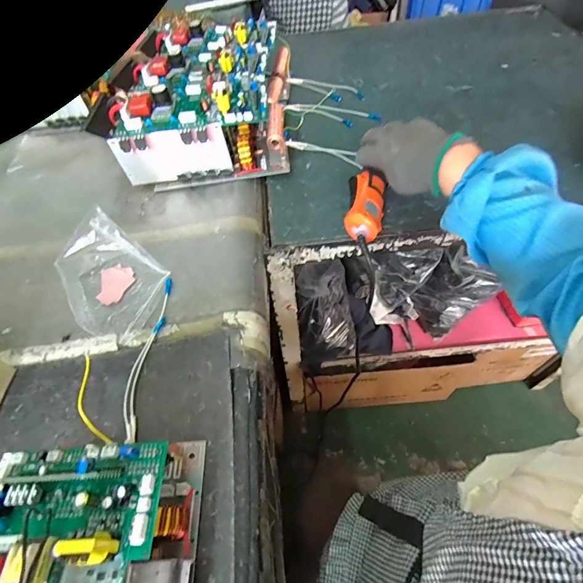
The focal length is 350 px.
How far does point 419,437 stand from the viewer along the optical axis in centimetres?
103.8

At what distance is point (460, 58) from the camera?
83.3 cm

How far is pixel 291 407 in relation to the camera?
3.406 feet

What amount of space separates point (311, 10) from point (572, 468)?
1548 millimetres

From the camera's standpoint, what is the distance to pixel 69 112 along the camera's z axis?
0.75 meters

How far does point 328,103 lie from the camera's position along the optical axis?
0.73m

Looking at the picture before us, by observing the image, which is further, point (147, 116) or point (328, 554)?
point (147, 116)

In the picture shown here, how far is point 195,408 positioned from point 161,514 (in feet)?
0.36

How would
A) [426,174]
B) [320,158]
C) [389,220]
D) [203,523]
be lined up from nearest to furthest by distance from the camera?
[203,523]
[426,174]
[389,220]
[320,158]

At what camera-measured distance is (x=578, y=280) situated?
306 millimetres

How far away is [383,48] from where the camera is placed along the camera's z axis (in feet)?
3.02

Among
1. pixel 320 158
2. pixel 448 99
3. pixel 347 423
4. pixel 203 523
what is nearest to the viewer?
pixel 203 523

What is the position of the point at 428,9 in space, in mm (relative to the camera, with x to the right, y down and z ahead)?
(825, -1705, 2119)

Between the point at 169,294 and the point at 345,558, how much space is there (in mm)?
390

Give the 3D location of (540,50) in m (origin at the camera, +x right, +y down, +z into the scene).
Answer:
(0.588, -0.571, 0.829)

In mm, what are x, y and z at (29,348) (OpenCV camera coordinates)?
(-325, 71, 435)

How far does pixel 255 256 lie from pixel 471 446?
0.94m

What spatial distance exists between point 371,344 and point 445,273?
0.23 meters

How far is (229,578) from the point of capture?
28.3 cm

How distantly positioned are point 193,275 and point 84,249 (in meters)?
0.15

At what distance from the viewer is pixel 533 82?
0.74 m

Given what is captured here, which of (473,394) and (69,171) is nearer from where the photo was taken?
(69,171)

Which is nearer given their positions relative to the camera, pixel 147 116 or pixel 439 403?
pixel 147 116
